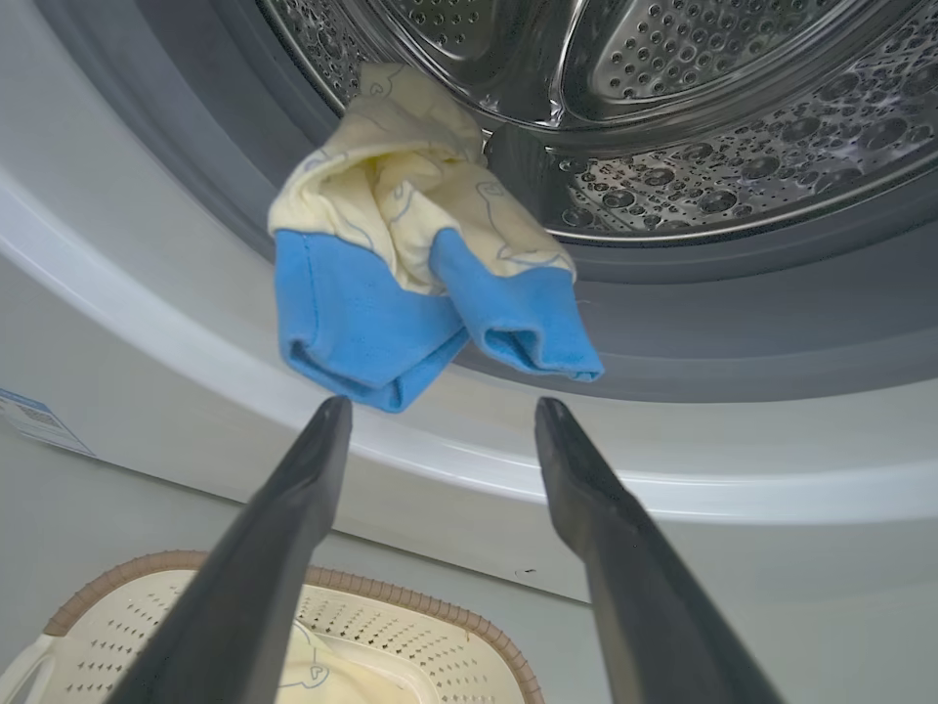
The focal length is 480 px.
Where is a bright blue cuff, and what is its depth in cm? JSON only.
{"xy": [370, 335], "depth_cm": 14.3}
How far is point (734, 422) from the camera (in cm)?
19.7
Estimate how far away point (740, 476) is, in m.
0.221
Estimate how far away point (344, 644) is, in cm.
36.2
